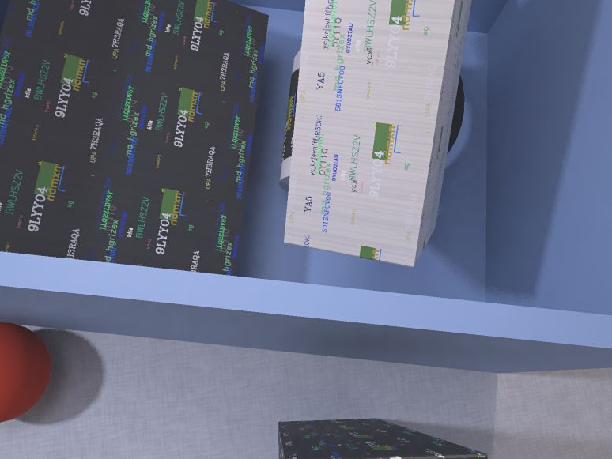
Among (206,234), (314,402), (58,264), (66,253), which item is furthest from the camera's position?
(314,402)

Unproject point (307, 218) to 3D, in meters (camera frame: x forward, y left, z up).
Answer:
(0.269, -0.001, 0.005)

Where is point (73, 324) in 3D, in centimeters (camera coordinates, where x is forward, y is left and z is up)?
(34.6, 14.4, -5.9)

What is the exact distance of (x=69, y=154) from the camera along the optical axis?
336 mm

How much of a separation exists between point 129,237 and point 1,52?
133mm

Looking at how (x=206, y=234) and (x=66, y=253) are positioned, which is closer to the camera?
(x=66, y=253)

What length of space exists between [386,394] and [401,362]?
0.029 m

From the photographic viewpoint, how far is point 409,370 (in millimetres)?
414

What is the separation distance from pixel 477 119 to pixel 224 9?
222 millimetres

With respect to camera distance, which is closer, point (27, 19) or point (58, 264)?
point (58, 264)

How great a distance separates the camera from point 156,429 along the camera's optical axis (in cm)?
39.3

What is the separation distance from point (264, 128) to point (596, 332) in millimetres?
310

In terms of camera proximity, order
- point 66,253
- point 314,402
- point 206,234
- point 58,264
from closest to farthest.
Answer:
1. point 58,264
2. point 66,253
3. point 206,234
4. point 314,402

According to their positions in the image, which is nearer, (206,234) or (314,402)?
(206,234)

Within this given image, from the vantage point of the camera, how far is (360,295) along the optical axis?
0.662 feet

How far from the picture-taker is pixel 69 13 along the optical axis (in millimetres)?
355

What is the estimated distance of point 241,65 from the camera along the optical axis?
39.8 centimetres

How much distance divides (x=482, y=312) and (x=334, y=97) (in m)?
0.114

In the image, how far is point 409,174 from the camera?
0.816ft

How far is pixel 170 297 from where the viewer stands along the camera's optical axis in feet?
0.648

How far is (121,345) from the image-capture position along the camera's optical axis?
40.7 cm

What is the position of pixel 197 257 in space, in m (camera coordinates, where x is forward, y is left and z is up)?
(0.355, 0.069, -0.018)

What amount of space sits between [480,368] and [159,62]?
0.300 metres
